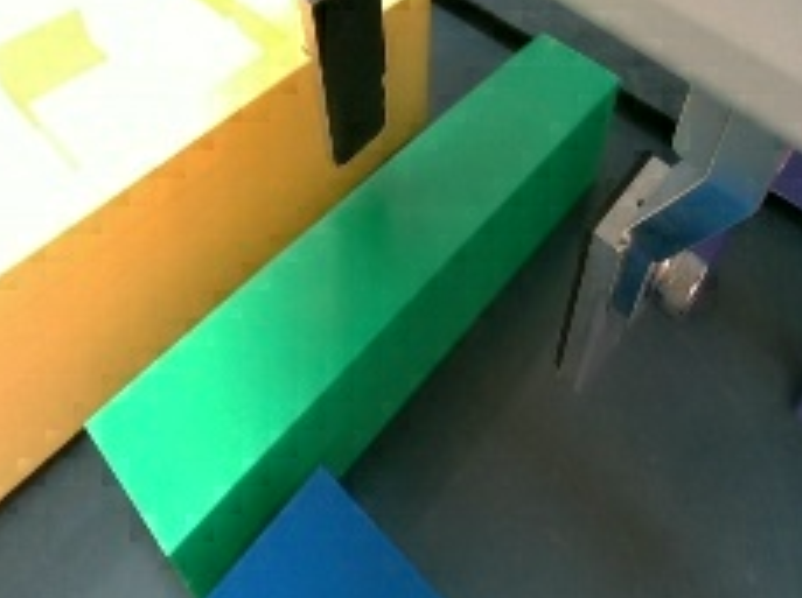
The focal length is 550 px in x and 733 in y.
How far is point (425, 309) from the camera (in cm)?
16.3
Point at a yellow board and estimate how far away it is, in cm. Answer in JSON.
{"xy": [159, 124], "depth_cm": 15.8}
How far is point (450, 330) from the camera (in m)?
0.184
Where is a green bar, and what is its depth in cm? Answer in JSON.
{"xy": [306, 361], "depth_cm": 14.1}
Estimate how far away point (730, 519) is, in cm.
16.6
